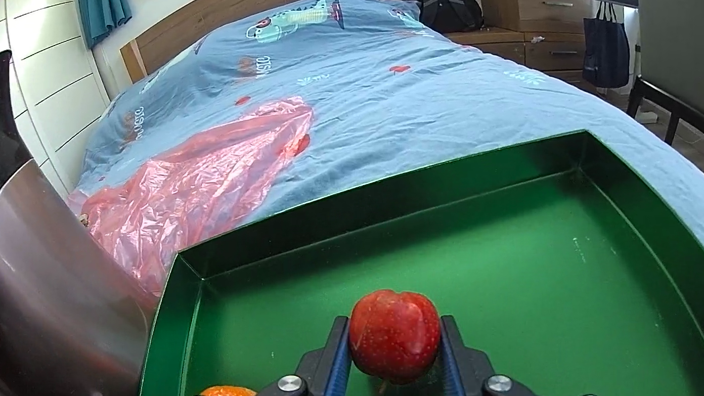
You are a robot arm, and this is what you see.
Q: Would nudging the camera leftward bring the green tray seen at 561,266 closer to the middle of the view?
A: no
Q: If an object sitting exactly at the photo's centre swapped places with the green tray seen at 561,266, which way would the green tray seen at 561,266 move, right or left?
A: left
